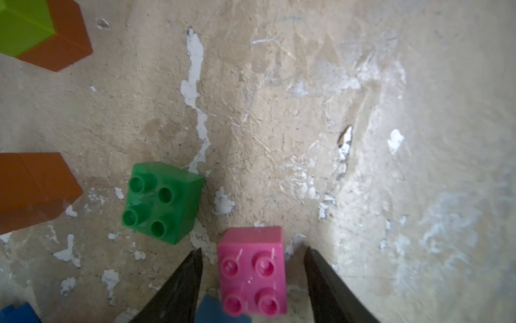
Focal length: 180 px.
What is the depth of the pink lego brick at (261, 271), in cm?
8.5
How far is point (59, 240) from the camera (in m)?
0.12
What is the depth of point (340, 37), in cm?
9.3
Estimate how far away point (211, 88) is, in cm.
10.4
